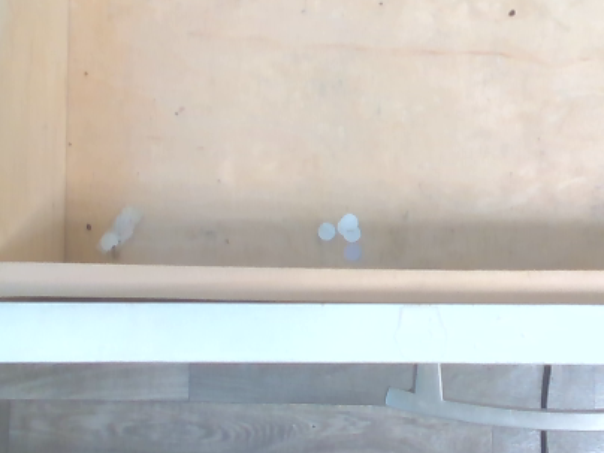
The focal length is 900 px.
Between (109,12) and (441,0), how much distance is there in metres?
0.141

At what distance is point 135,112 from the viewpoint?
1.248 feet

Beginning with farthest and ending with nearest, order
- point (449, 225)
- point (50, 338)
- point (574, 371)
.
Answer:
point (574, 371), point (449, 225), point (50, 338)

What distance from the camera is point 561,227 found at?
0.378 metres

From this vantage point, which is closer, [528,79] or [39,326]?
[39,326]

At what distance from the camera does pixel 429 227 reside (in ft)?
1.240

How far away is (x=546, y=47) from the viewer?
1.266ft

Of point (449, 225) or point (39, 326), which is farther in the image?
point (449, 225)

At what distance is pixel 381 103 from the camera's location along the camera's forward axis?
383mm

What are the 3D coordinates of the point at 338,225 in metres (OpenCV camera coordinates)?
(0.015, -0.001, 0.378)

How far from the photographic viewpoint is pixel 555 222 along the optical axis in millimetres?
378

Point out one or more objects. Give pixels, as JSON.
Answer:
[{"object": "silver bar handle", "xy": [562, 420]}]

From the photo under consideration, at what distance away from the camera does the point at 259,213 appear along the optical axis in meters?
0.377

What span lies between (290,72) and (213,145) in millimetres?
45

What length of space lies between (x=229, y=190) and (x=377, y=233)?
64 millimetres

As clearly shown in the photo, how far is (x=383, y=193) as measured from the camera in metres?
0.379

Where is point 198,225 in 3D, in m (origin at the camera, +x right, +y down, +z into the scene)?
(-0.043, -0.001, 0.376)

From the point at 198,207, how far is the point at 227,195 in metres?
0.013
